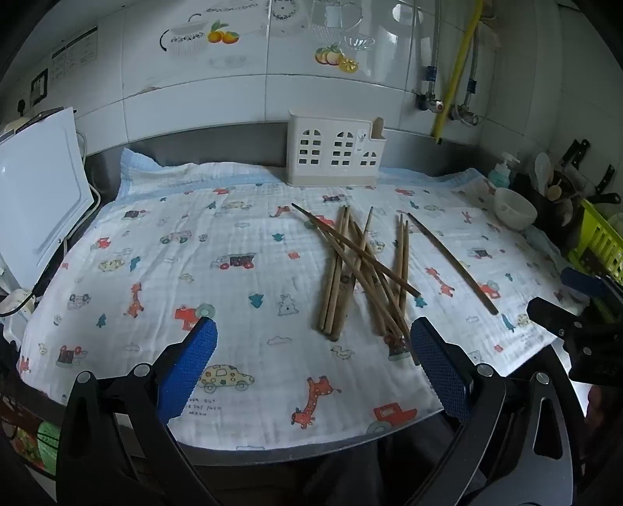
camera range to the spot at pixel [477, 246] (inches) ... 14.0
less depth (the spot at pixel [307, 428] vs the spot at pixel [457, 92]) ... spot at pixel [307, 428]
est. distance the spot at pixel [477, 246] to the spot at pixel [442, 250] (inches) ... 3.7
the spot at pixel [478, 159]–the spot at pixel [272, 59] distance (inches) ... 25.8
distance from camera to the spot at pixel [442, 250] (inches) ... 13.3
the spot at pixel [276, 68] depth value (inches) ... 15.2
